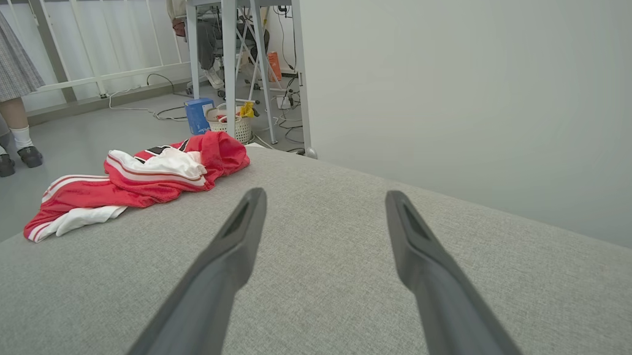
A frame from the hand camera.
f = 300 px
### How much further from the lens than the surface at x=507, y=271 is the surface at x=216, y=44? Report lengths in meters.
2.11 meters

### How far are the surface at x=216, y=44 and the surface at x=184, y=28 from each other? Report lengths in meters.
0.39 meters

### If I'm looking through this camera, how far away is the surface at x=184, y=28? Report lengths in meters.
2.50 meters

### Could you tell me how far apart the surface at x=148, y=106 and the surface at x=507, y=271 really are? Report lengths in meters.
2.83 meters

### Which of the surface at x=48, y=16 and the surface at x=72, y=99 is the camera farther from?
the surface at x=72, y=99

### What distance separates the surface at x=148, y=106 from the camera? Report lengths in meters.
2.51 meters

### How far from the camera would you say the surface at x=15, y=185 is? Report lengths in meters.
1.37 meters

